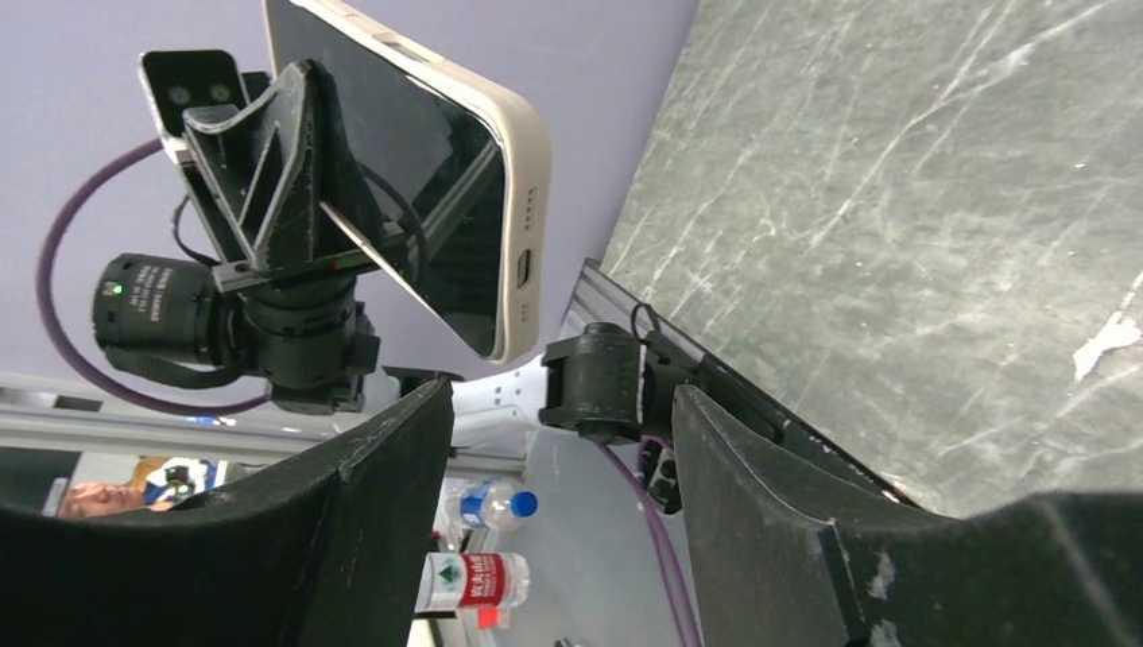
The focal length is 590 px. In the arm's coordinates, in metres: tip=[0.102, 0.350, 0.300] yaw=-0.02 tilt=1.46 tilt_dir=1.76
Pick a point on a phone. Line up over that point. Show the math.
Phone: pixel (446, 134)
Going straight down, the gripper lands at: (1105, 493)
Error right in the image: about 0.019 m (measured in the arm's xy plane; from this camera angle, the point appears left of the landing spot)
Error up in the image: about 0.053 m
Image right, in the arm's axes = (cos(yaw), sin(yaw)) = (cos(-0.02), sin(-0.02)) = (1.000, -0.020)
Image up, in the arm's axes = (-sin(yaw), cos(yaw)) = (0.020, 1.000)
Move = error right * image right + error up * image up = 0.019 * (1.000, -0.020) + 0.053 * (0.020, 1.000) = (0.020, 0.053) m
Target = tip + move = (0.102, 0.350) + (0.020, 0.053) = (0.122, 0.403) m
Distance to move = sqrt(0.020^2 + 0.053^2) = 0.057 m
Lined up before the move (within 0.02 m)? 0.057 >= 0.02, so no
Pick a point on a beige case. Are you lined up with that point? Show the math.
Beige case: pixel (502, 108)
Going straight down, the gripper lands at: (1105, 493)
Error right in the image: about 0.039 m (measured in the arm's xy plane; from this camera angle, the point appears left of the landing spot)
Error up in the image: about 0.046 m
Image right, in the arm's axes = (cos(yaw), sin(yaw)) = (cos(-0.02), sin(-0.02)) = (1.000, -0.020)
Image up, in the arm's axes = (-sin(yaw), cos(yaw)) = (0.020, 1.000)
Move = error right * image right + error up * image up = 0.039 * (1.000, -0.020) + 0.046 * (0.020, 1.000) = (0.040, 0.045) m
Target = tip + move = (0.102, 0.350) + (0.040, 0.045) = (0.142, 0.395) m
Distance to move = sqrt(0.040^2 + 0.045^2) = 0.060 m
Lined up (within 0.02 m)? 0.060 >= 0.02, so no
